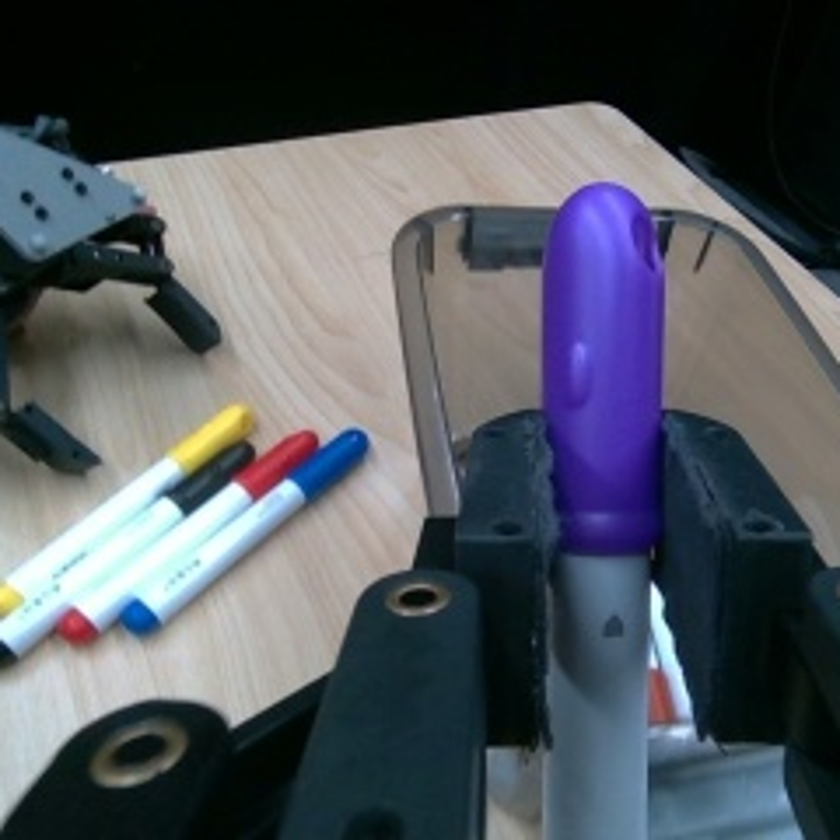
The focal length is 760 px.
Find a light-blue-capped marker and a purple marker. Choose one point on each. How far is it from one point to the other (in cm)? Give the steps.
Light-blue-capped marker: pixel (187, 579), depth: about 31.4 cm
Purple marker: pixel (603, 260), depth: about 10.4 cm
Gap across the image: about 17.7 cm
Depth gap = 31.4 - 10.4 = 21.0 cm
Distance = sqrt(gap across the image^2 + depth gap^2) = sqrt(17.7^2 + 21.0^2) = 27.5 cm
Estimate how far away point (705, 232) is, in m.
0.35
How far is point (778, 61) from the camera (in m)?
1.60
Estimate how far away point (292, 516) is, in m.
0.36
